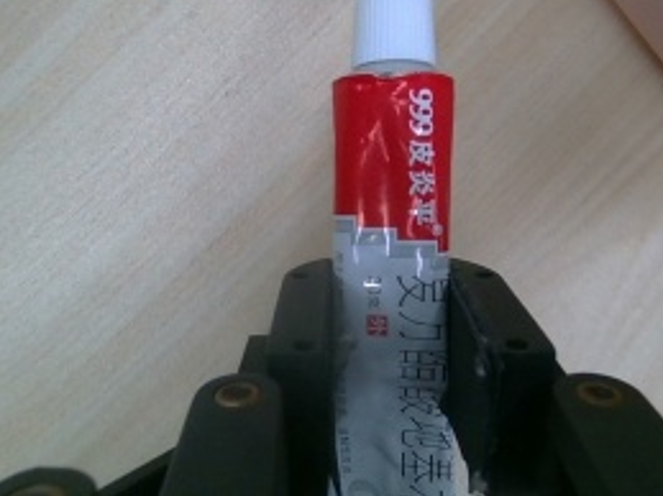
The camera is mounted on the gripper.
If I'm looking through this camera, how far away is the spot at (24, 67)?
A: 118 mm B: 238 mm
A: 118 mm
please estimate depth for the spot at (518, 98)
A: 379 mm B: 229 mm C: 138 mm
C: 138 mm
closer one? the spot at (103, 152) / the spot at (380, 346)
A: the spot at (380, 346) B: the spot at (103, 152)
A: the spot at (380, 346)
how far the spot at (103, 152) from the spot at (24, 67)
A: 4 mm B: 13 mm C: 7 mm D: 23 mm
D: 23 mm
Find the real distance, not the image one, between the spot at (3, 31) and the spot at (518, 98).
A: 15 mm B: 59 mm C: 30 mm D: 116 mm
D: 116 mm
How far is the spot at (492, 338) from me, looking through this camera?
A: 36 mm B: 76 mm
B: 76 mm
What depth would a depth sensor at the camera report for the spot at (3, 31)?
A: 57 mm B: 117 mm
B: 117 mm
